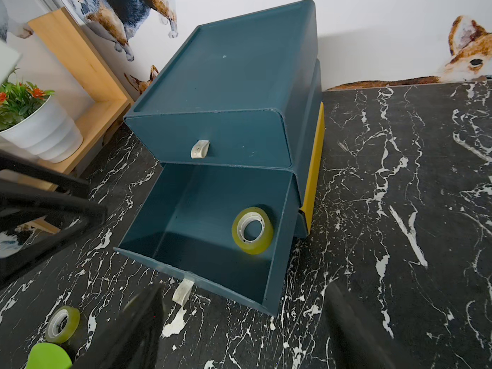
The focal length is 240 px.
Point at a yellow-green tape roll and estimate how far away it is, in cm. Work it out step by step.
Position in the image: (253, 213)
Endpoints: (234, 240), (270, 222)
Size in pixels = √((270 − 234)² + (240 − 222)²) = 40 px
Actual size ≈ 4.7 cm
Depth = focal length × actual size ÷ size in pixels = 240 × 4.7 ÷ 40 = 28.2 cm
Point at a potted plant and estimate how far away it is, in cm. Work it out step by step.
Position in the image: (23, 113)
Endpoints: (14, 143), (31, 82)
Size in pixels = √((31 − 14)² + (143 − 82)²) = 63 px
Actual size ≈ 13.2 cm
Depth = focal length × actual size ÷ size in pixels = 240 × 13.2 ÷ 63 = 50.3 cm
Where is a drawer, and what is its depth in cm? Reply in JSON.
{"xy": [178, 235], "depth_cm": 32.9}
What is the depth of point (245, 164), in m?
0.26
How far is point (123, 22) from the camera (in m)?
0.64
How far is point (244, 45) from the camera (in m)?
0.29
